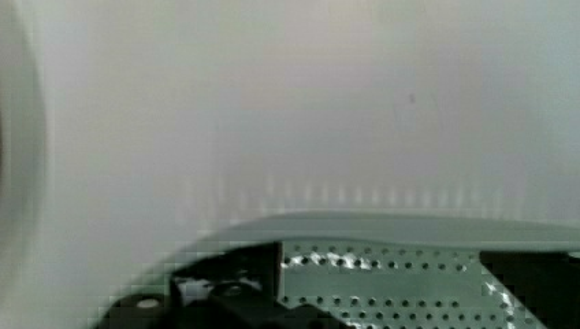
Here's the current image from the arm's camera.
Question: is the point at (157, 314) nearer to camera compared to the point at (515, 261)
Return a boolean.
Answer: true

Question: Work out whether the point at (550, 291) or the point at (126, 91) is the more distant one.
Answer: the point at (126, 91)

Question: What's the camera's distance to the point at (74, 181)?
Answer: ~0.197 m

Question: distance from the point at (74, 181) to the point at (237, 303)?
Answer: ~0.136 m

